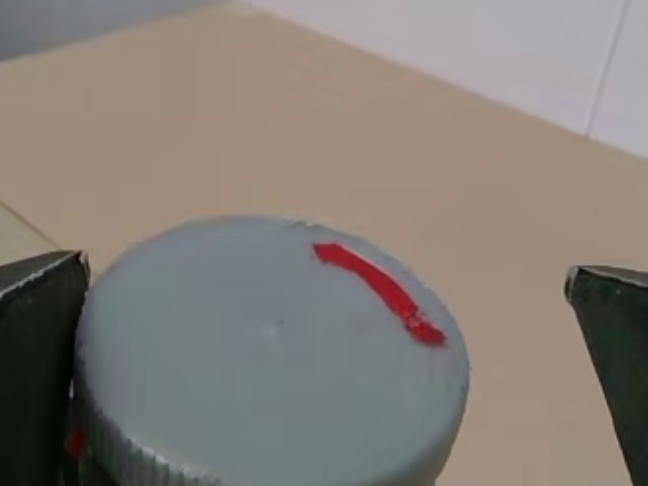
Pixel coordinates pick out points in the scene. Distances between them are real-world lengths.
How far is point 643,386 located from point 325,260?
3.8 cm

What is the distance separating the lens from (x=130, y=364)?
0.260ft

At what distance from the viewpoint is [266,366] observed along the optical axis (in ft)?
0.263

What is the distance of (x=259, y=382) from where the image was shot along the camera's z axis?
0.079 meters

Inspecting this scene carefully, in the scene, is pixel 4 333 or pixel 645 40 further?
pixel 645 40

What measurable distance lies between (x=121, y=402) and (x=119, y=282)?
0.059 ft

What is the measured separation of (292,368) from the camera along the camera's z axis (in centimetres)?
8.1

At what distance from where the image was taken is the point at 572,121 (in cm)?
68.7

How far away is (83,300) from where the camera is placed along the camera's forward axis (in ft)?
0.286

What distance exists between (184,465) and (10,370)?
1.8 centimetres

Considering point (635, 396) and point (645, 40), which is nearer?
point (635, 396)

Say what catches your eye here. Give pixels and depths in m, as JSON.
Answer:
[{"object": "flat round grey screw lid", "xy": [266, 376], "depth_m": 0.079}]

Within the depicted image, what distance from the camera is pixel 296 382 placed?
0.259 feet

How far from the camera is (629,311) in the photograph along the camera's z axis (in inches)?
3.47

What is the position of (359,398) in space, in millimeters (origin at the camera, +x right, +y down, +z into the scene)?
(3, 16, 79)

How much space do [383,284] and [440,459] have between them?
0.022m

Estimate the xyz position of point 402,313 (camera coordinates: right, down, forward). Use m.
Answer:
(0.009, 0.008, 0.090)
